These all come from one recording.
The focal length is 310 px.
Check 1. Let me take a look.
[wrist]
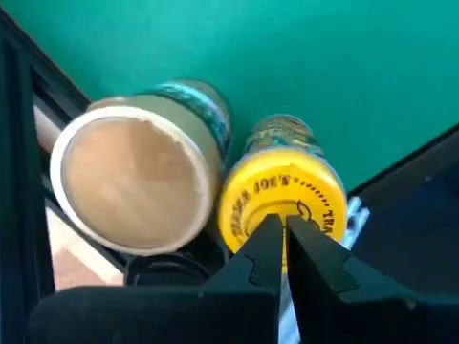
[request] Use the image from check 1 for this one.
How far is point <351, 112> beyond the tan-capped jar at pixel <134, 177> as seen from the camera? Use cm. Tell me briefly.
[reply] Close to 9.4 centimetres.
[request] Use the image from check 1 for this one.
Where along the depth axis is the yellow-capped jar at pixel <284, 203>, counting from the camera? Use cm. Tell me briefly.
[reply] 10.6 centimetres, roughly.
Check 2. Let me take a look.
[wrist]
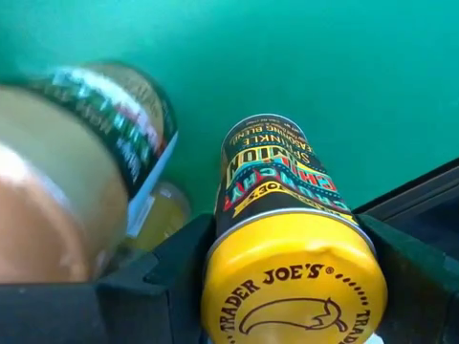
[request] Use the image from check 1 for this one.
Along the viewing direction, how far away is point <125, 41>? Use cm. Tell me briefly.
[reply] 19.8 centimetres or so.
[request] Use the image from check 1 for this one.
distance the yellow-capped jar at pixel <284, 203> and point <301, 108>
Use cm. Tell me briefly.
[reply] roughly 11.5 centimetres
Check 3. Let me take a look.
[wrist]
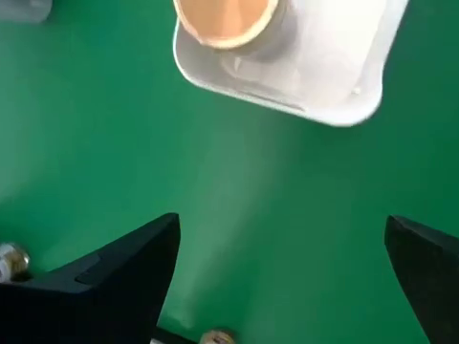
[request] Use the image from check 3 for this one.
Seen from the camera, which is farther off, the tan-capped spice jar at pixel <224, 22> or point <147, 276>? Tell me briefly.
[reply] The tan-capped spice jar at pixel <224, 22>.
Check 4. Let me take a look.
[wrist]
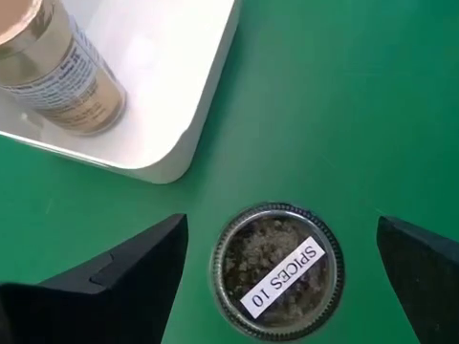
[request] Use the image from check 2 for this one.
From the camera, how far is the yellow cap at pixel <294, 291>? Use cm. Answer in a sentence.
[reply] It's about 6.9 centimetres away.
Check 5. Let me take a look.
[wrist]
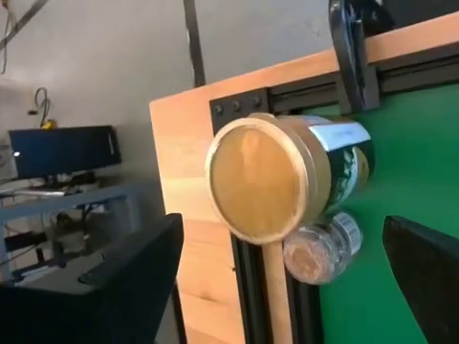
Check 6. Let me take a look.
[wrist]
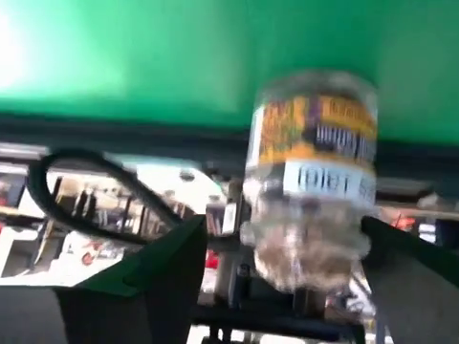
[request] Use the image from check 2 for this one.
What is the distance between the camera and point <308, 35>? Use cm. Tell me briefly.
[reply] Roughly 14.8 centimetres.
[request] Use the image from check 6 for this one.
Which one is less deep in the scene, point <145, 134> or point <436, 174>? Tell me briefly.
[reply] Should be point <436, 174>.
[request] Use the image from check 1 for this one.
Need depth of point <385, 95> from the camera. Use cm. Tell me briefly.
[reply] About 19.6 centimetres from the camera.
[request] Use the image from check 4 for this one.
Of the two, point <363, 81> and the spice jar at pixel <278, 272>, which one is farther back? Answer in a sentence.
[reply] The more distant is point <363, 81>.
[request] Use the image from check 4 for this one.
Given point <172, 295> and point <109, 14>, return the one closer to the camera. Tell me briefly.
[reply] point <172, 295>
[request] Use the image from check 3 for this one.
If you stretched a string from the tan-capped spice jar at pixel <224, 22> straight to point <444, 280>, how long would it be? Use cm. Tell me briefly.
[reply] Just about 14.9 centimetres.
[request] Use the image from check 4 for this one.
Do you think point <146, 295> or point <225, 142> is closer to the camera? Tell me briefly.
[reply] Looks like point <146, 295>.
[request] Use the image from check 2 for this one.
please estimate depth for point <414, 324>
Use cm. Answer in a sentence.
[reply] Its depth is about 6.7 centimetres.
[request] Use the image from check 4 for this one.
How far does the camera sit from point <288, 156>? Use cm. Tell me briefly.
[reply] Roughly 25.1 centimetres.
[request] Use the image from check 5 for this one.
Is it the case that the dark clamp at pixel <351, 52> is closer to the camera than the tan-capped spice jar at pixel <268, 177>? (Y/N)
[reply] N
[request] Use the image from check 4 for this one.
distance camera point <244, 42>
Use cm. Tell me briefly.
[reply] 27.6 centimetres from the camera.
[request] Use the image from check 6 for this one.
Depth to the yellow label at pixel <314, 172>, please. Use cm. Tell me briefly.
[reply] Roughly 8.2 centimetres from the viewpoint.
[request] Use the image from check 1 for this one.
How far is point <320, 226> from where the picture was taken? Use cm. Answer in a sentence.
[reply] The camera is 10.8 centimetres from point <320, 226>.
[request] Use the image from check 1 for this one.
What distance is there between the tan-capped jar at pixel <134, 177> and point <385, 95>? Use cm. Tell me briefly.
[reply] Straight line: 16.9 centimetres.
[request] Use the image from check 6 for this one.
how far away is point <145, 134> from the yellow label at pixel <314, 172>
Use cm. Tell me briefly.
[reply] Straight line: 9.0 centimetres.
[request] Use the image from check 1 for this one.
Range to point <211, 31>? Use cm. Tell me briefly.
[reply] Roughly 19.1 centimetres from the viewpoint.
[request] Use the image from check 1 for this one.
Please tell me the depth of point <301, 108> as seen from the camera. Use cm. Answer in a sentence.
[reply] That's 20.5 centimetres.
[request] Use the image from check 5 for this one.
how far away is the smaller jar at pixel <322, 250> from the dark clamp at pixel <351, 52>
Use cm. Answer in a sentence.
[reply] It comes to 11.8 centimetres.
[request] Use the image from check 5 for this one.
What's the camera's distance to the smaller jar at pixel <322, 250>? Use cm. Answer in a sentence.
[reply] I'd estimate 18.4 centimetres.
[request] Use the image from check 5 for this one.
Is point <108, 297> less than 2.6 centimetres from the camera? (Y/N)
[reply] N
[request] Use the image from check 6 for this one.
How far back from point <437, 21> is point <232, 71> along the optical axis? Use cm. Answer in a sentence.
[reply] I'd say 3.0 centimetres.
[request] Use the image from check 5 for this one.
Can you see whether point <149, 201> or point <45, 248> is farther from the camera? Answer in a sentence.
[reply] The farther one is point <45, 248>.
